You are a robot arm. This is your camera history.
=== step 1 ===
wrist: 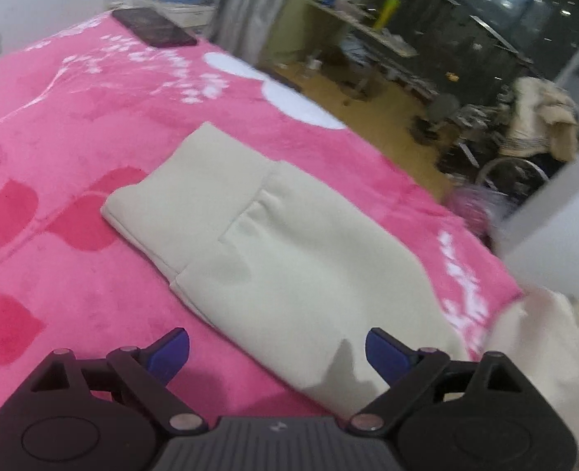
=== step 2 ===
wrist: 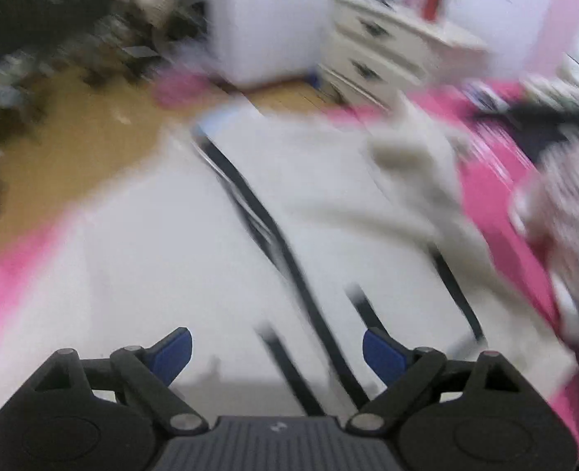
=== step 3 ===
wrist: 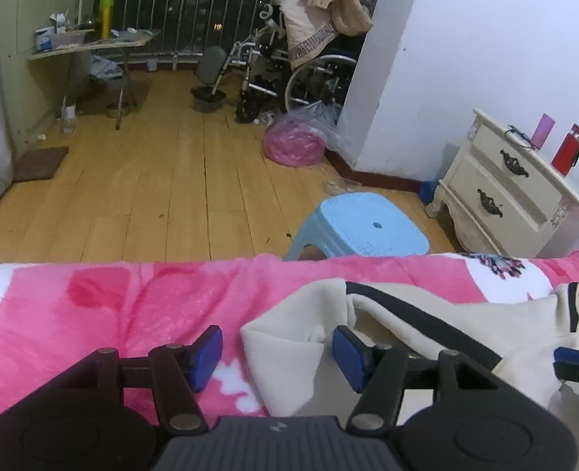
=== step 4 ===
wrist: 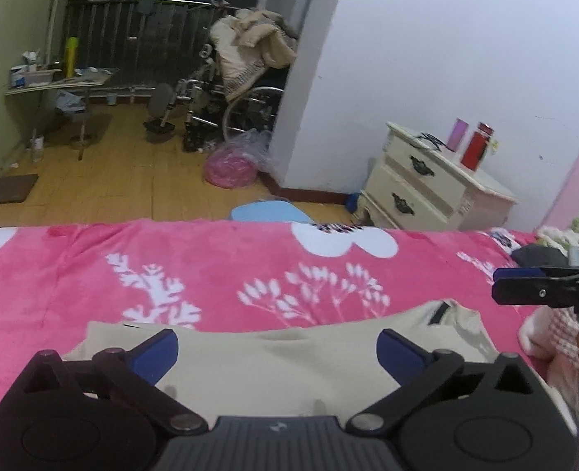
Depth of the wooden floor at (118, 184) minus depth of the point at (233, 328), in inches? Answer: It's 41.3 inches deeper.
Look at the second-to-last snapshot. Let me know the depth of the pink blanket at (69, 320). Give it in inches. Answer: Somewhere near 5.6 inches.
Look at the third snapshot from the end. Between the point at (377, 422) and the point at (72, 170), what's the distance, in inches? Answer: Estimated: 58.5 inches.
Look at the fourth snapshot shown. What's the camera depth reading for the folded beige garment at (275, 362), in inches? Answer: The depth is 9.2 inches.
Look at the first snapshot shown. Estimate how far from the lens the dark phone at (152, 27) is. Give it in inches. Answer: About 13.0 inches from the camera.
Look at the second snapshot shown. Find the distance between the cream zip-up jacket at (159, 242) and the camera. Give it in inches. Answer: 12.3 inches or so.
